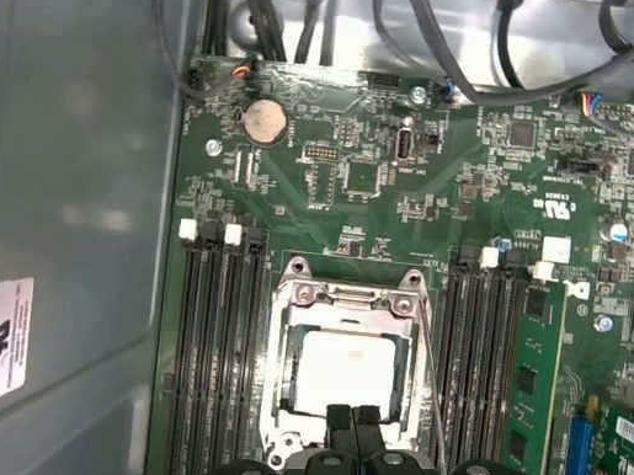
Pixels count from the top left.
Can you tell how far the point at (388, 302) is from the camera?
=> The point at (388, 302) sits about 0.229 metres away.
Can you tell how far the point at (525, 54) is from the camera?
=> The point at (525, 54) sits about 0.243 metres away.
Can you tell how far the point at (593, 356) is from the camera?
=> The point at (593, 356) sits about 0.230 metres away.
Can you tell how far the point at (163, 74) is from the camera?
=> The point at (163, 74) sits about 0.210 metres away.
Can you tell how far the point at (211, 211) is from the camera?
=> The point at (211, 211) sits about 0.234 metres away.
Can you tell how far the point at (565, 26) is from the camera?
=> The point at (565, 26) sits about 0.243 metres away.
